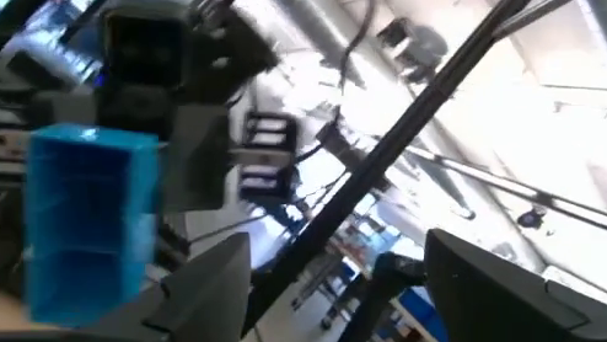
- the spot at pixel (259,53) depth (meters): 0.30
- d(the spot at pixel (391,215), the spot at pixel (401,314)) (meters): 1.60
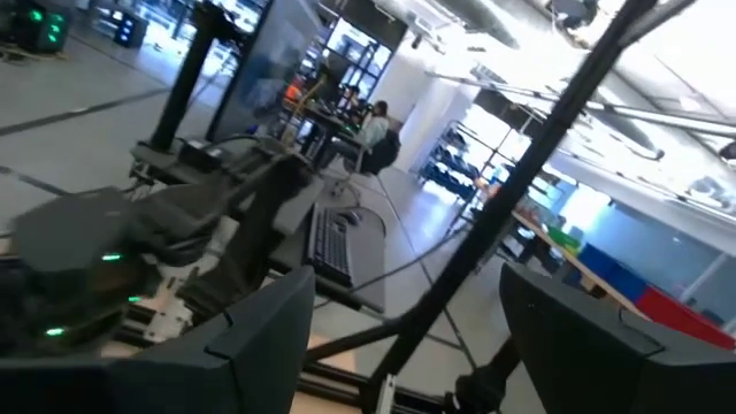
- the spot at pixel (399,38) depth (meters): 4.91
- d(the spot at pixel (27,108), the spot at pixel (596,270)) (meters): 4.74
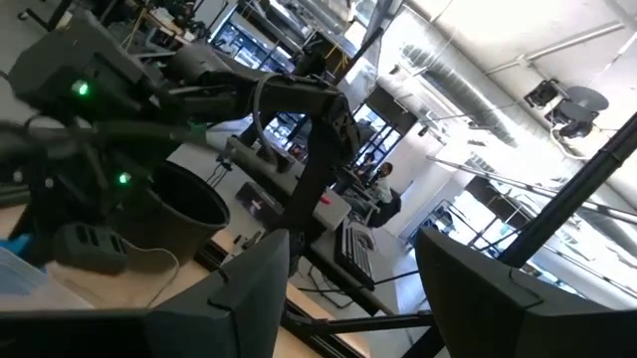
- the spot at pixel (142,109) depth (meters): 0.27
- d(the spot at pixel (142,109), the spot at pixel (478,44)) (meters): 4.32
